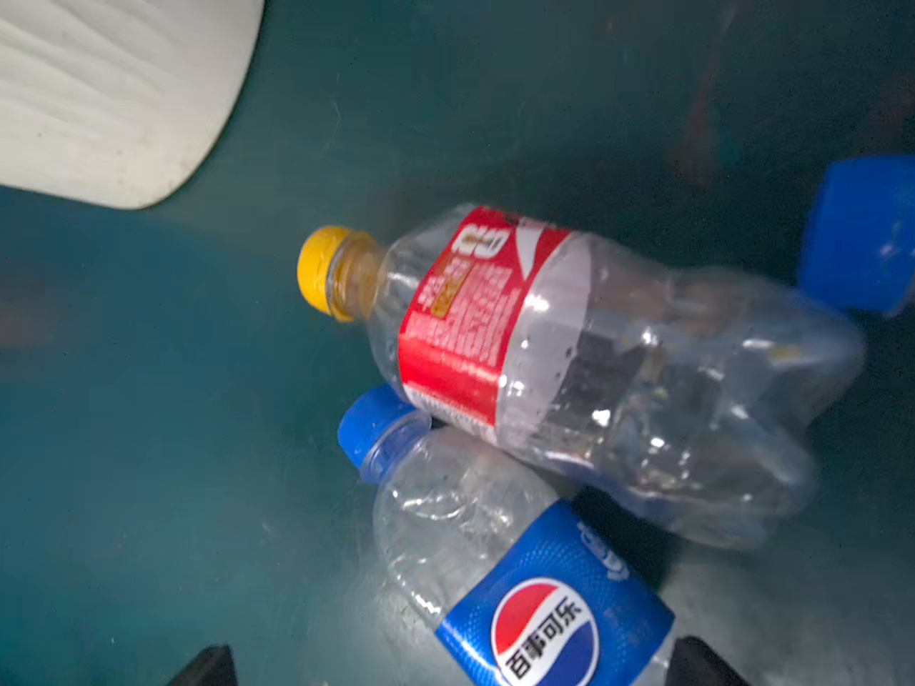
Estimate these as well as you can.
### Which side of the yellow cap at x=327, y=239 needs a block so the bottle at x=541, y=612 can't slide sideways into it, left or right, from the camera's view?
Right

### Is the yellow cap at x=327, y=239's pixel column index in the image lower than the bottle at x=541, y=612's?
Yes

